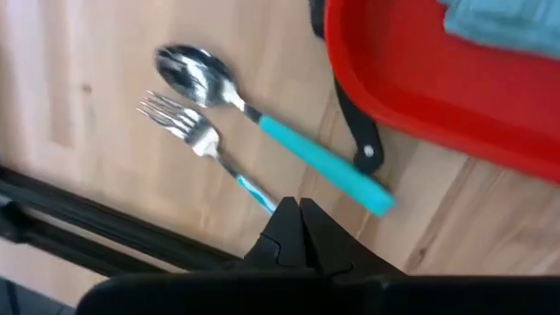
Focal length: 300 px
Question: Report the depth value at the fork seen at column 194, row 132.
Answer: 233 millimeters

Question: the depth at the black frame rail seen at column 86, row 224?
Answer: 282 millimeters

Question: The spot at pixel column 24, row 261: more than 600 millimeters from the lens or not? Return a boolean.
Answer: False

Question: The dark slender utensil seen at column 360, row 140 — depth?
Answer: 204 millimeters

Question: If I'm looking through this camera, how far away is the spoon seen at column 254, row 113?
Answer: 216 millimeters

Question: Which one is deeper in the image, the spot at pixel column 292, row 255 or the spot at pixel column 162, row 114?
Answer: The spot at pixel column 162, row 114

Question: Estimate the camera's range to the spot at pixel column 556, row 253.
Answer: 210 millimeters

